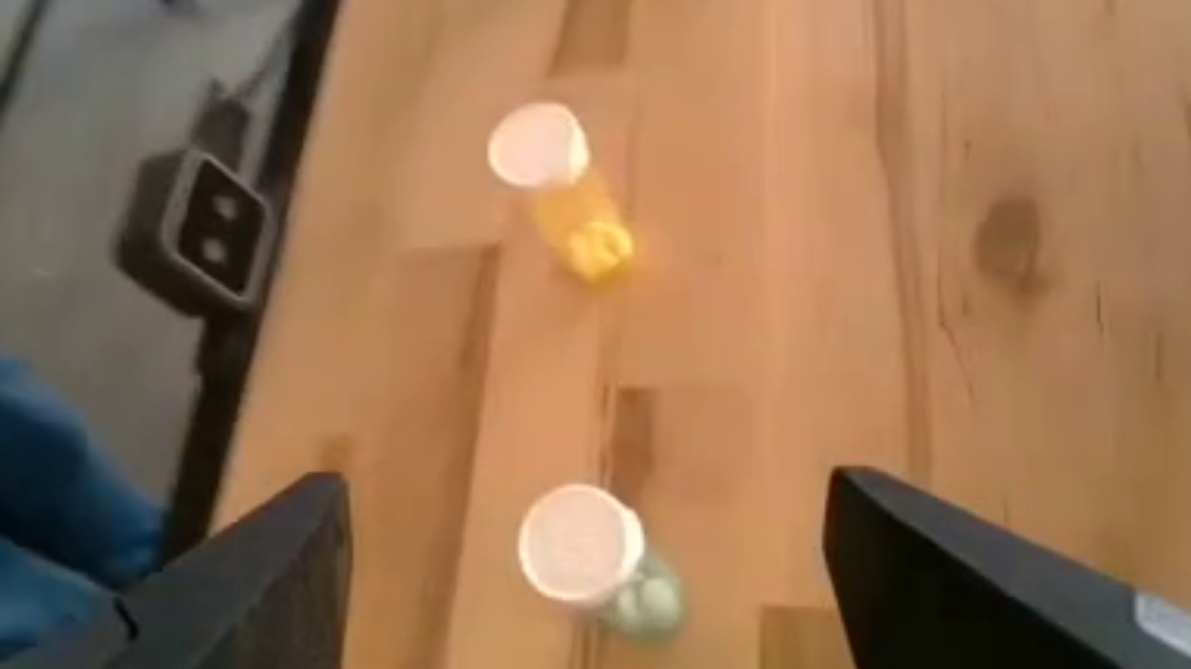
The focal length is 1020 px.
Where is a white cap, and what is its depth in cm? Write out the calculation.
Position in the image: (582, 542)
Endpoints: (530, 513), (629, 579)
Apparent span = √((629 - 530)² + (579 - 513)²) = 119 px
True span ≈ 2.7 cm
Depth = focal length × true span / apparent span = 1020 × 2.7 / 119 = 23.1 cm
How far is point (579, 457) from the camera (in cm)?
30.2
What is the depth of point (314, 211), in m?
0.390
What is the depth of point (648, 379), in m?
0.305
